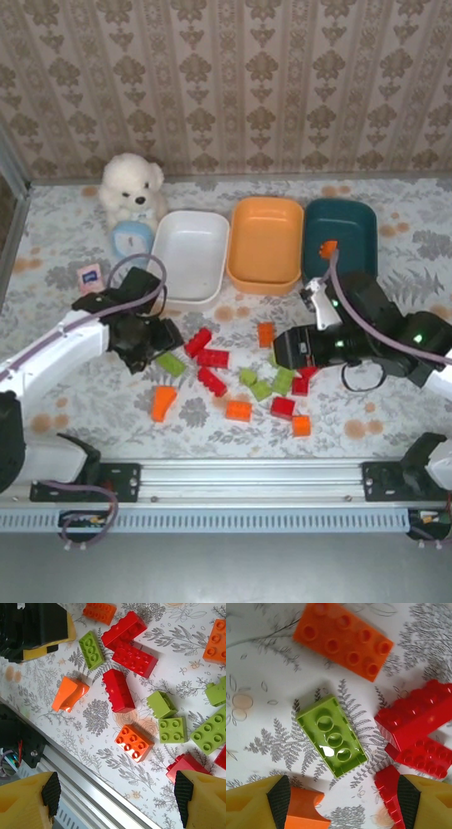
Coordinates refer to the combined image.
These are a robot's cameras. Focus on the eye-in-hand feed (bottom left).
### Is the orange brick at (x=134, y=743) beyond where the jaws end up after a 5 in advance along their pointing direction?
yes

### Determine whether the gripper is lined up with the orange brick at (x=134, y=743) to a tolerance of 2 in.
no

